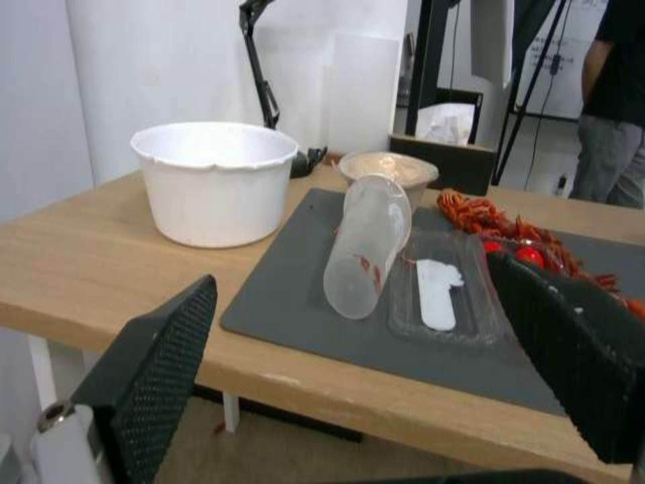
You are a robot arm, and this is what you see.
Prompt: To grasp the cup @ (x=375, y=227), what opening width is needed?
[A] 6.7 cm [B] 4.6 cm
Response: [A]

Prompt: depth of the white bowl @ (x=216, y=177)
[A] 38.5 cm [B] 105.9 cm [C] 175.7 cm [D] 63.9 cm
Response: [A]

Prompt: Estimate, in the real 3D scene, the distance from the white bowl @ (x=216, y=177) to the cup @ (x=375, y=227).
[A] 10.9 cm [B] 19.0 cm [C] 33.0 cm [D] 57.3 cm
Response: [B]

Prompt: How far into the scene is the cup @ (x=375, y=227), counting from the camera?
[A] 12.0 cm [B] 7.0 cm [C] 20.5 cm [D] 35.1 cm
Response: [D]

